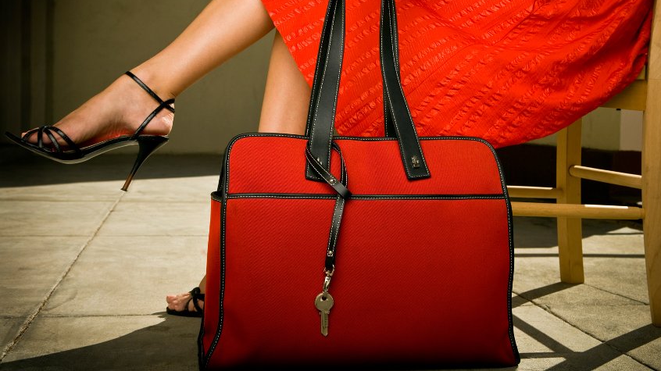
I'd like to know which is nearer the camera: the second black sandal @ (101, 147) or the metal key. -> the metal key
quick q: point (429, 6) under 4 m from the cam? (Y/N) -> Y
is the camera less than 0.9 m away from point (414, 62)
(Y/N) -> N
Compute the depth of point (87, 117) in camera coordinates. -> 1.59 m
